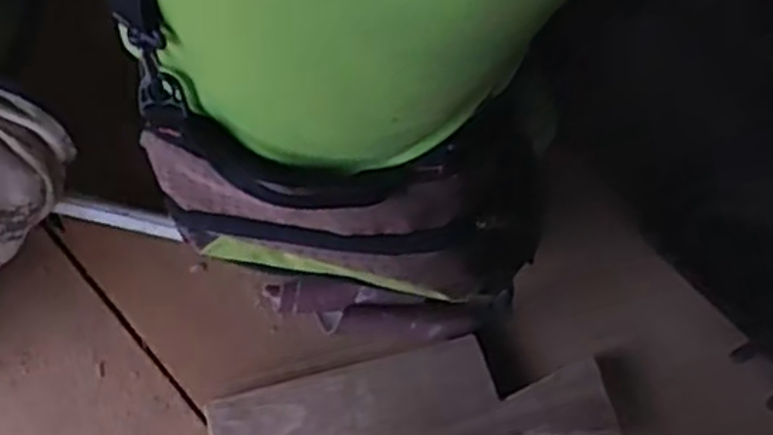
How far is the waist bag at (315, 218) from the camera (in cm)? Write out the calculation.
Edge pixels: (157, 184), (542, 179)
Physical span ≈ 25.2 cm
Span in pixels = sqrt((542 - 157)^2 + (184 - 179)^2) = 385 px
Focal length ≈ 890 px
Distance from the camera = focal length * physical span / span in pixels = 890 * 25.2 / 385 = 58.3 cm
